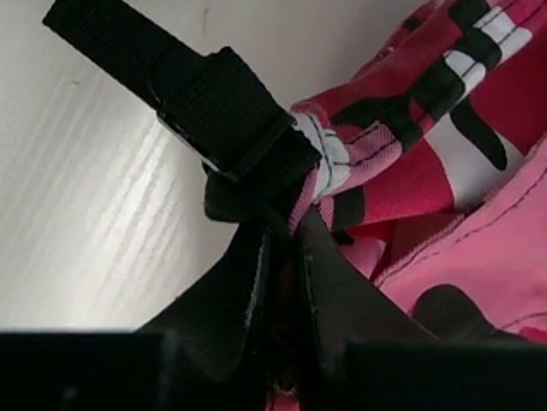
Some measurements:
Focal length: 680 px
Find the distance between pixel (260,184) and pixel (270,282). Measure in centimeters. Estimated: 2.8 cm.
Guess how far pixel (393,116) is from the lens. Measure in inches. That's 6.1 in.
